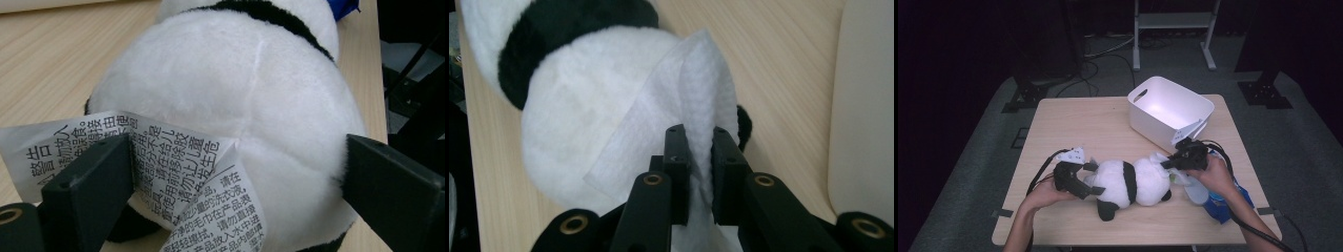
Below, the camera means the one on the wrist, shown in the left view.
Along the camera's viewing axis, the paper label at pixel (179,184) is 86 mm out.
The range from the camera to the point at (16,77) is 213 mm.
The front-to-back separation from the point at (439,229) back to the point at (416,107) is 1238 mm.
Measured from the camera, the point at (12,10) is 241 mm away.
The distance between the lens and the point at (325,183) is 89 mm.
The point at (214,154) is at a depth of 80 mm.
The depth at the point at (345,149) is 92 mm.
